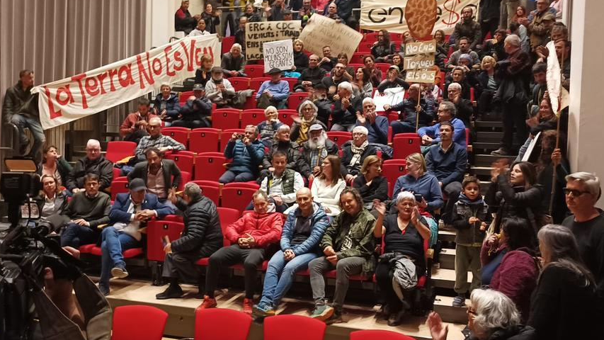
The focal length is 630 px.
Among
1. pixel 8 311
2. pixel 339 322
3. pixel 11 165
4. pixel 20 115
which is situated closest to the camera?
pixel 8 311

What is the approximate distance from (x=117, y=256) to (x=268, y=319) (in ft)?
9.26

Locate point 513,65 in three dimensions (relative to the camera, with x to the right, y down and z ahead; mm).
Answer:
(2611, -1291, 7834)

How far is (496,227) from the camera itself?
5.18 meters

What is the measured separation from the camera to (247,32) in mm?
12307

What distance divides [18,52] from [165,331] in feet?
17.8

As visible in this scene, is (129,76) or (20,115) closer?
(20,115)

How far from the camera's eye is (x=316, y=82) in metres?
10.2

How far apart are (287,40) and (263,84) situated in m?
1.44

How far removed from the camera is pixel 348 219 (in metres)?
5.88

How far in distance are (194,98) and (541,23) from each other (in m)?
5.16

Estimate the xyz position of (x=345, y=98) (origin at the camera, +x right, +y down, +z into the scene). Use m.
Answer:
(0.60, -0.99, 8.78)

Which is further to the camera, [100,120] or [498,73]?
[100,120]

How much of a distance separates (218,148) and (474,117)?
3756mm

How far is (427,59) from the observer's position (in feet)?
26.5

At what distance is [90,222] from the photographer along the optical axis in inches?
267

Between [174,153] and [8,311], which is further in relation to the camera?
[174,153]

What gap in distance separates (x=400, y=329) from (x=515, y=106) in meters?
3.80

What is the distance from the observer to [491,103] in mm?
8849

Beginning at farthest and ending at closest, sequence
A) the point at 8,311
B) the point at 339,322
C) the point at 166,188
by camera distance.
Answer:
the point at 166,188 → the point at 339,322 → the point at 8,311

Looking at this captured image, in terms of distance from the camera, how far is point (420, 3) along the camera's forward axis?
27.1 feet

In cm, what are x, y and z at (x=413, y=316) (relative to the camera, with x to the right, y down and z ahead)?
(100, 130, 566)

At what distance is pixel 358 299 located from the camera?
20.0 ft
